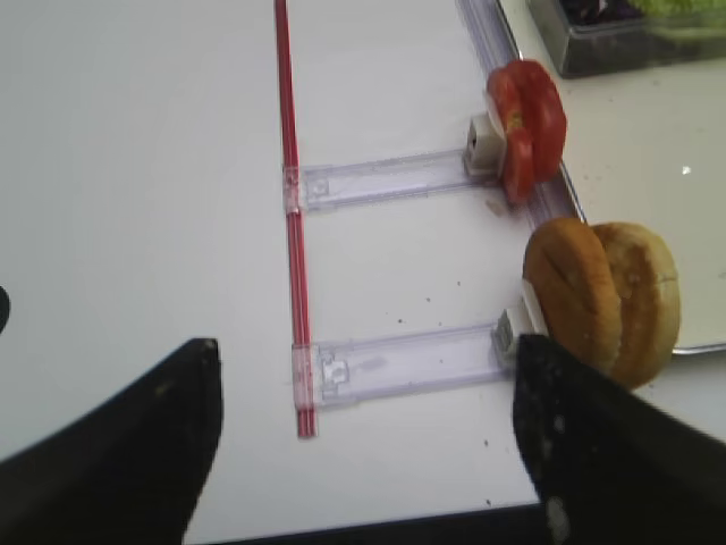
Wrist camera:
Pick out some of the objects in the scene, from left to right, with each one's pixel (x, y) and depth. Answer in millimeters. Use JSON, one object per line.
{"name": "red strip", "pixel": [306, 428], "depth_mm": 317}
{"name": "clear plastic strip", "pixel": [328, 187], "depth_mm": 402}
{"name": "clear plastic strip", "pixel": [347, 372], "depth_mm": 332}
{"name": "clear plastic strip", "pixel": [492, 40], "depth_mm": 468}
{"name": "red toy tomato", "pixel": [543, 115], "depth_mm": 335}
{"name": "gray plastic container", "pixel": [575, 51], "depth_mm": 415}
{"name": "toy hot dog bun", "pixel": [608, 293], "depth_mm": 250}
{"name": "white tray", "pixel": [644, 147], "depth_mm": 397}

